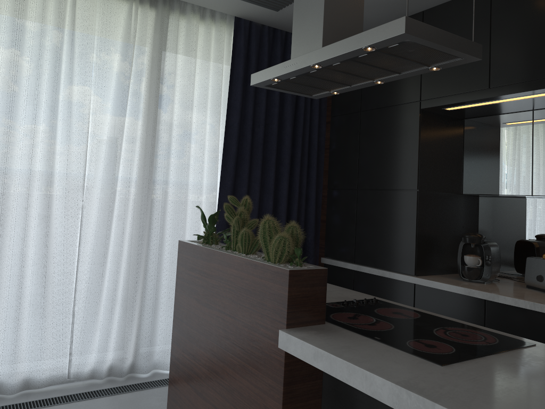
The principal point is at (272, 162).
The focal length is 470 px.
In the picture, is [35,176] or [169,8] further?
[169,8]

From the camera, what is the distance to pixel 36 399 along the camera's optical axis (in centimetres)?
268

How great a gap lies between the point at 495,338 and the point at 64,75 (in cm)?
271

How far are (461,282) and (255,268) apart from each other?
1.68 m

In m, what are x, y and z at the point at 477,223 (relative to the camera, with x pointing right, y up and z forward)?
(1.50, -0.45, 3.45)

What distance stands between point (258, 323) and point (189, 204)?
171cm

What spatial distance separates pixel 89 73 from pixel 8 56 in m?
0.46

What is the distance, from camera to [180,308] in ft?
7.97

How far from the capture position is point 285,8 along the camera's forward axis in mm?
3316

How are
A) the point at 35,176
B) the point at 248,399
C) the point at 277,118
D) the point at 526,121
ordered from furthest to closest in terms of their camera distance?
the point at 277,118 → the point at 526,121 → the point at 35,176 → the point at 248,399

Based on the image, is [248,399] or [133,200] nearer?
[248,399]

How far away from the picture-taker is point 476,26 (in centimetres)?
285

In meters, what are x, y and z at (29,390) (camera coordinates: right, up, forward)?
(-1.45, -1.35, 2.80)

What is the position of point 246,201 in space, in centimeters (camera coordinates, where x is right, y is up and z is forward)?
(-12, -18, 221)

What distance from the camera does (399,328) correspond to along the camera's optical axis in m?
1.72

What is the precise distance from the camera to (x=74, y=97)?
2.97 meters

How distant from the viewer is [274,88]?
2.52 metres

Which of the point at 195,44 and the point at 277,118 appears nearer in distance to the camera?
the point at 195,44

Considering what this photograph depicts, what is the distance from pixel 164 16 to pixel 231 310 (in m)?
2.15

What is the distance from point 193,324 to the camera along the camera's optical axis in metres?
2.27

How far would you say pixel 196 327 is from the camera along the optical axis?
225cm

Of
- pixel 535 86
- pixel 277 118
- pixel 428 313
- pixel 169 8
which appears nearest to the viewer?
pixel 428 313

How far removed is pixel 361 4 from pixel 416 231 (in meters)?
1.56
